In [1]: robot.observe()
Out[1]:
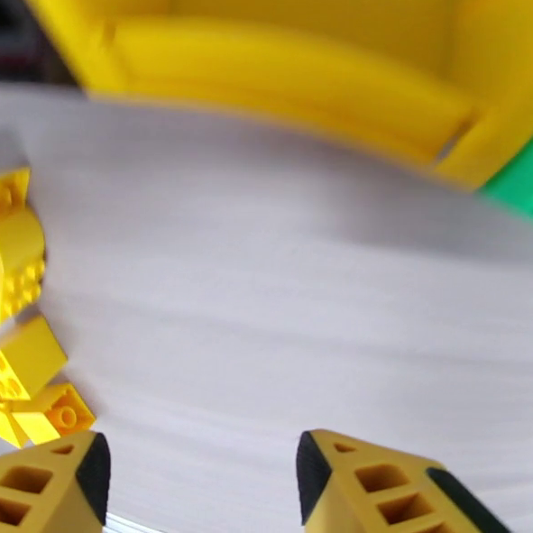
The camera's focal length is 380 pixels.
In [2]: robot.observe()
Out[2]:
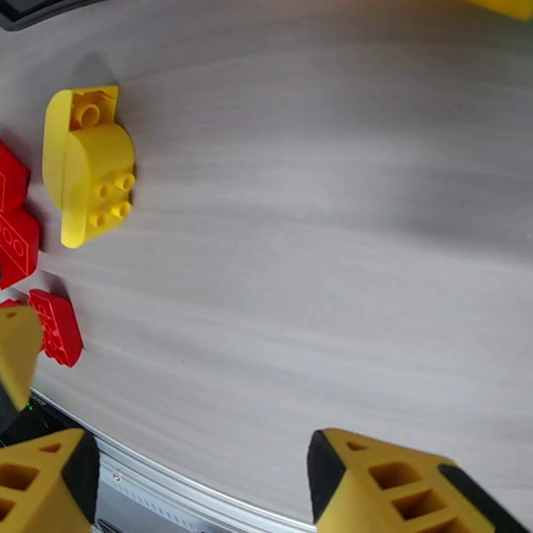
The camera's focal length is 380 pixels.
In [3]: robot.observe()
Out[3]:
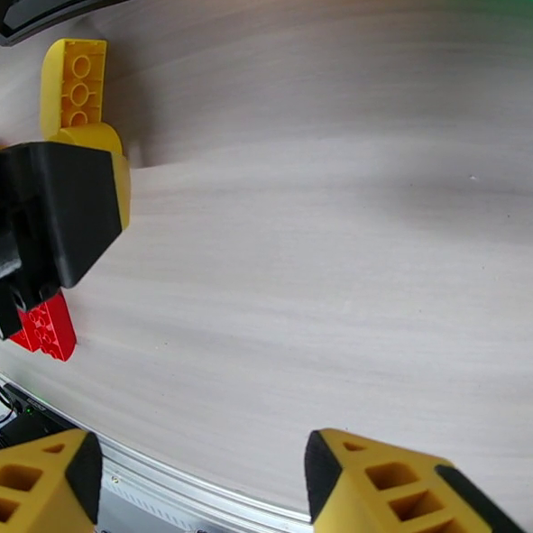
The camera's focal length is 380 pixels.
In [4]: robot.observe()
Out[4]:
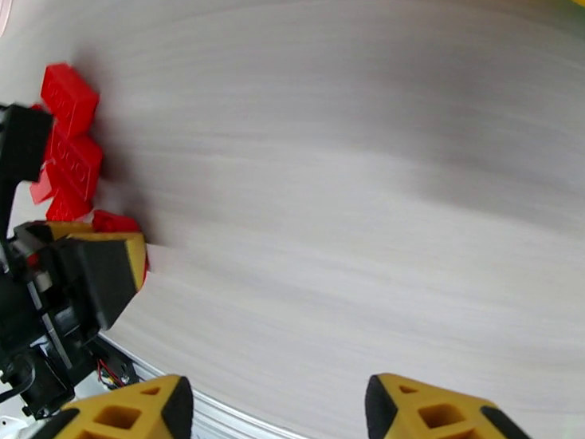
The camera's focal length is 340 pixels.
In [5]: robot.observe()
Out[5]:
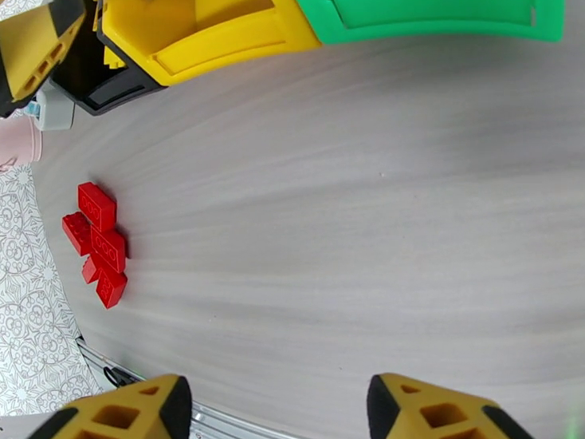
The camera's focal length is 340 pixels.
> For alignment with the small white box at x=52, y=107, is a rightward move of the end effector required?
No
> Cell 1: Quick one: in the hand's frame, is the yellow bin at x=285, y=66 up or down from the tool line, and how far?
Up 8.9 cm
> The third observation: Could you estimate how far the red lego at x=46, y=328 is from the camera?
Around 28.9 cm
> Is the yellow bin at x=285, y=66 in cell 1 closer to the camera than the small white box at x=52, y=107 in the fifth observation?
Yes
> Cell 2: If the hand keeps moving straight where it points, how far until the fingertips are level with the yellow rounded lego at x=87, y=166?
Around 10.5 cm
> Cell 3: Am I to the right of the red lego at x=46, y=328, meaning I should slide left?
Yes
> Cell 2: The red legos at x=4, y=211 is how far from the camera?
Around 23.9 cm
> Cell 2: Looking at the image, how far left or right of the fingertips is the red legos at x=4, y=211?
Left 14.8 cm
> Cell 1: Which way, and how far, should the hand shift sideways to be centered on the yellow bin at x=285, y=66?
Right 1.5 cm
